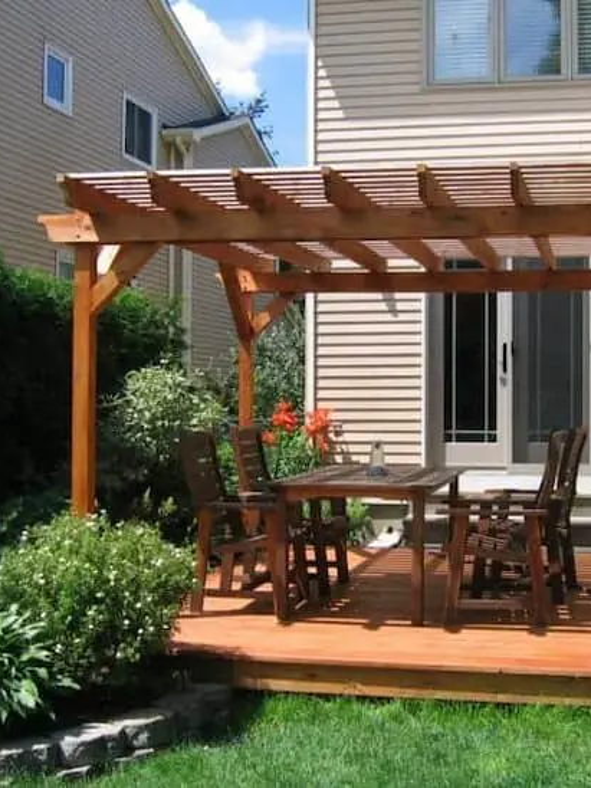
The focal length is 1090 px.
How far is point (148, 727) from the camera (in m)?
4.48
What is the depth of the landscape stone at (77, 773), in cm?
418.4
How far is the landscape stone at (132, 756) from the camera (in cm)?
436.3
